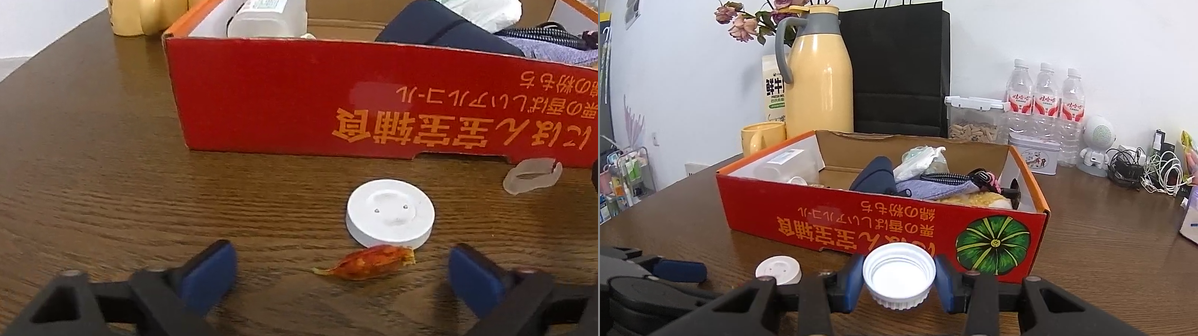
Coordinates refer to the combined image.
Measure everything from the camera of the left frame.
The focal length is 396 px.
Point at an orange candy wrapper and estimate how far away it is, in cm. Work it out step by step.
Pixel: (365, 262)
Edge pixels: (320, 275), (414, 252)
Size in the image = √((414 - 320)² + (275 - 252)²) = 97 px
Actual size ≈ 4.0 cm
Distance = focal length · actual size / size in the image = 396 · 4.0 / 97 = 16.3 cm
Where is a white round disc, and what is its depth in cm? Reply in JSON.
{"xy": [391, 216], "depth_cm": 17.7}
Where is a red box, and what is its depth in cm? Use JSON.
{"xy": [346, 94], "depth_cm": 19.5}
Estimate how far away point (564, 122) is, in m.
0.203
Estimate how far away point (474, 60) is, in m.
0.180
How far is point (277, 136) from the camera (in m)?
0.214
